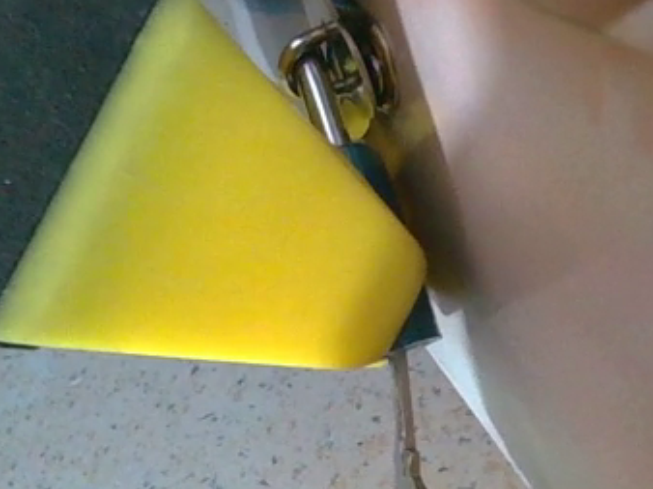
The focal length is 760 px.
| sensor-to-spot at pixel (x=55, y=362) distance | 34.8 centimeters |
| sensor-to-spot at pixel (x=313, y=267) distance | 7.8 centimeters |
| sensor-to-spot at pixel (x=114, y=70) distance | 6.7 centimeters |
| 3D distance between the spot at pixel (x=313, y=267) and the spot at pixel (x=371, y=41) | 3.4 centimeters |
| the spot at pixel (x=449, y=437) depth estimate | 20.6 centimeters |
| more distant of the spot at pixel (x=371, y=41) / the spot at pixel (x=74, y=203) | The spot at pixel (x=371, y=41) |
| range to the spot at pixel (x=24, y=443) | 32.4 centimeters |
| Distance (the spot at pixel (x=74, y=203), the spot at pixel (x=24, y=443)) | 29.0 centimeters |
